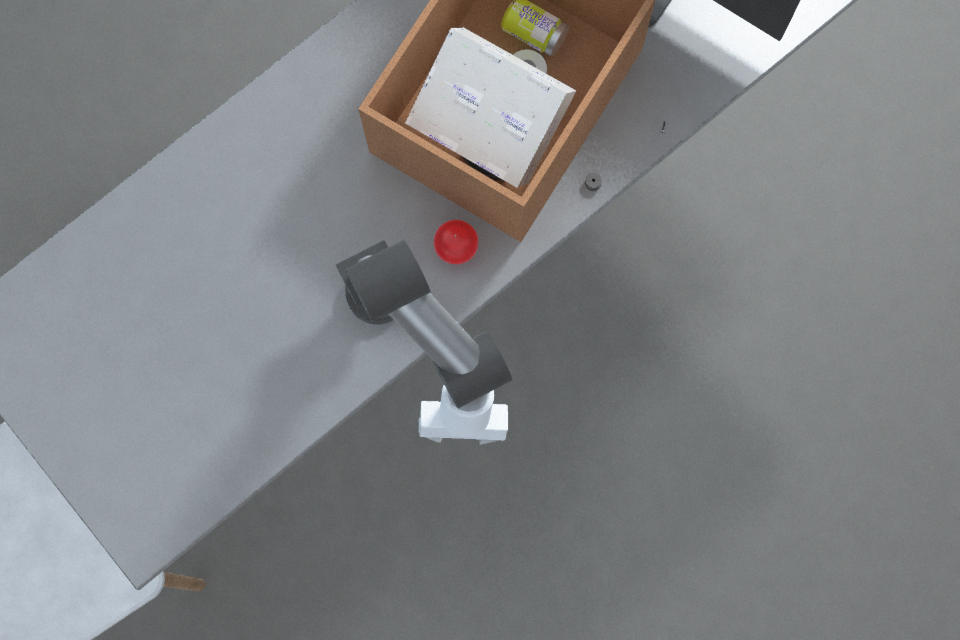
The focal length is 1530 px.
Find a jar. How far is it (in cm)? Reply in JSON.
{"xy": [534, 26], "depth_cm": 256.1}
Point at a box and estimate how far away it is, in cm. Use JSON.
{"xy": [490, 106], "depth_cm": 238.7}
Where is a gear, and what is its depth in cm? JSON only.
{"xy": [593, 182], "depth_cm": 255.1}
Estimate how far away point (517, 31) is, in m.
2.58
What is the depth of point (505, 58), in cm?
236.8
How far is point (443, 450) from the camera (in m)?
3.36
